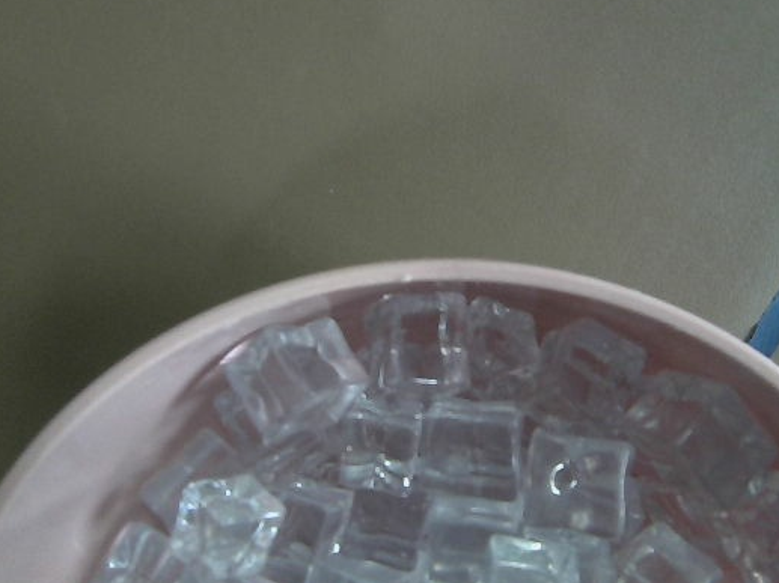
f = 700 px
The ice at pixel (229,518) measures 2.3 centimeters across.
The real-world distance between the ice at pixel (229,518) and the bowl at pixel (45,529) is approximately 3.9 centimeters.
